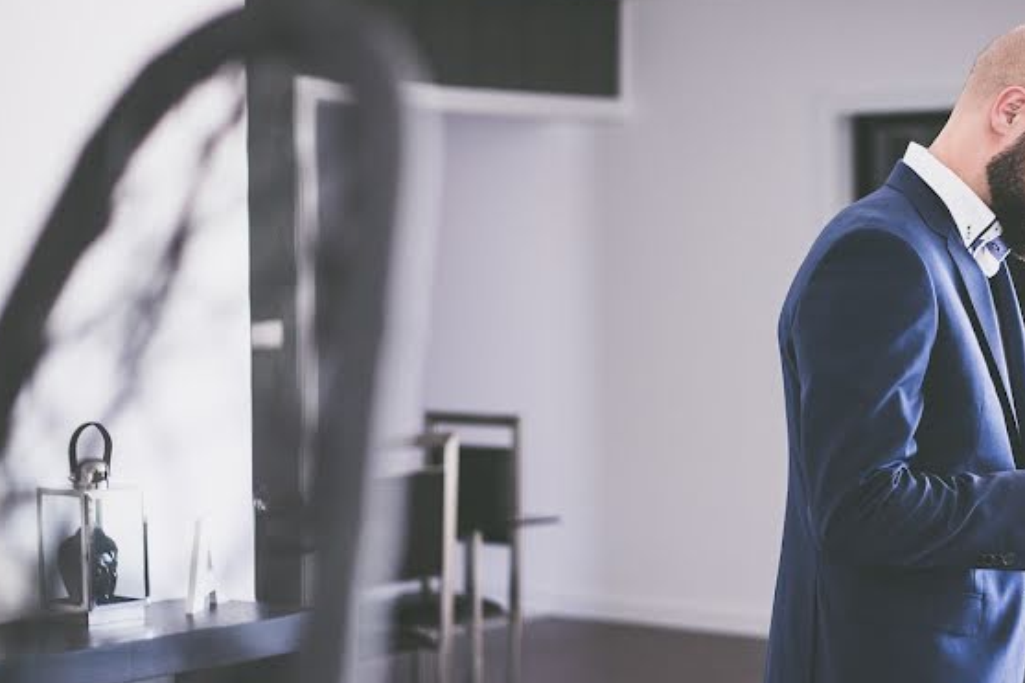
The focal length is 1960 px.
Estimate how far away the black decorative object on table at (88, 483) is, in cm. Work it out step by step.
Opposite edges: (88, 421), (87, 604)
Real size: about 25.2 cm
Apparent size = sqrt((88 - 87)^2 + (604 - 421)^2) = 183 px
Depth = focal length * real size / apparent size = 1960 * 25.2 / 183 = 269.9 cm
